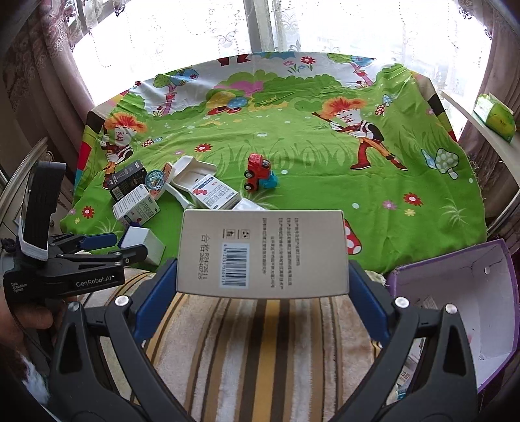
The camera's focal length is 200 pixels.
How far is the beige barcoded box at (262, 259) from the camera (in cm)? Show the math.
Physical size ≈ 4.8 cm
Endpoints: (262, 298), (263, 210)
Apparent size = √((263 - 262)² + (298 - 210)²) = 88 px
Depth = focal length × physical size / apparent size = 200 × 4.8 / 88 = 10.9 cm
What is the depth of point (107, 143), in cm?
39.2
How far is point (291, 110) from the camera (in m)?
0.451
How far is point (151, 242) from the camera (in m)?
0.218
